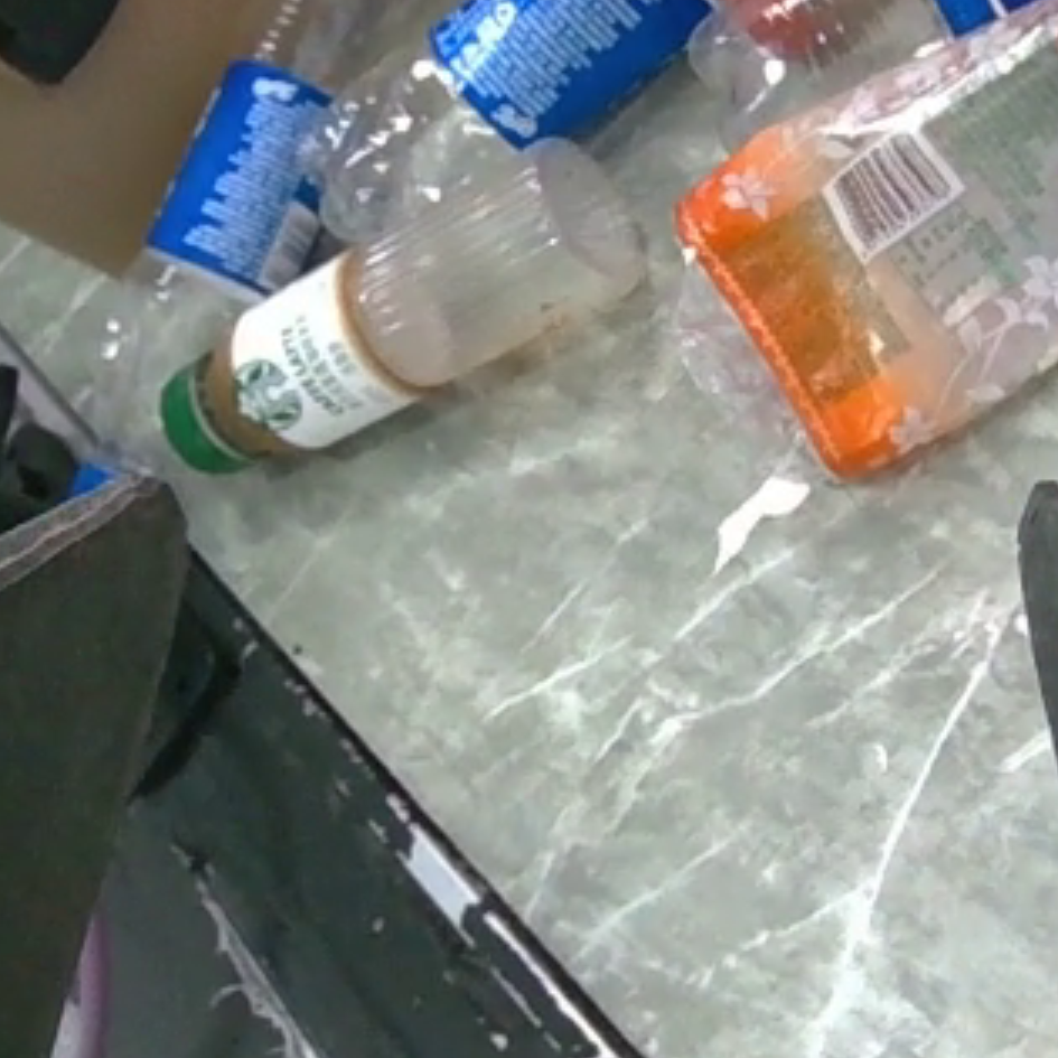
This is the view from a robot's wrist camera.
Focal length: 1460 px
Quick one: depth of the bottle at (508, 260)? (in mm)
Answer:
423
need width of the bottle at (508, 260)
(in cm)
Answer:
4.8
